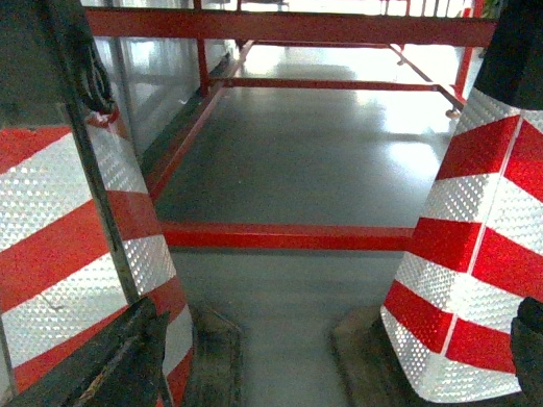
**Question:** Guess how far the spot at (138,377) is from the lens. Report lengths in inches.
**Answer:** 3.2 in

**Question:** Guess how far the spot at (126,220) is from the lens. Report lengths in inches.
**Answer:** 18.2 in

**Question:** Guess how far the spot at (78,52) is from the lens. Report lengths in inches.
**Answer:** 16.0 in

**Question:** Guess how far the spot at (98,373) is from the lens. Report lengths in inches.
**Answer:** 3.2 in

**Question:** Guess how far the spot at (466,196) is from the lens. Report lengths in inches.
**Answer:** 19.4 in

